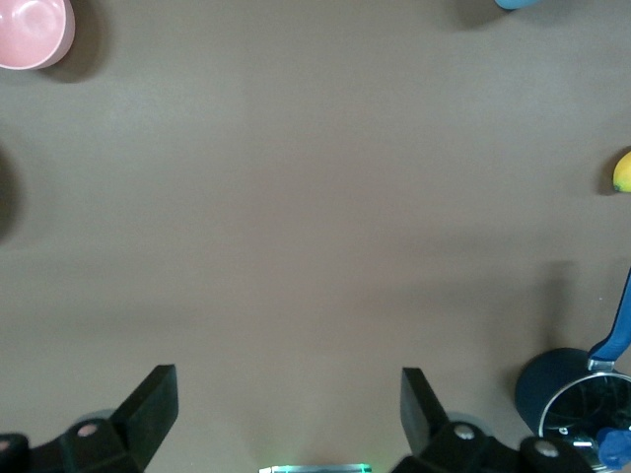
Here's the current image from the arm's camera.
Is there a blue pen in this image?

no

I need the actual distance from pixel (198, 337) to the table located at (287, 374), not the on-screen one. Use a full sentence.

The straight-line distance between pixel (198, 337) and the table located at (287, 374) is 155 mm.

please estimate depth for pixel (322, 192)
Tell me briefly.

The image puts pixel (322, 192) at a depth of 553 mm.

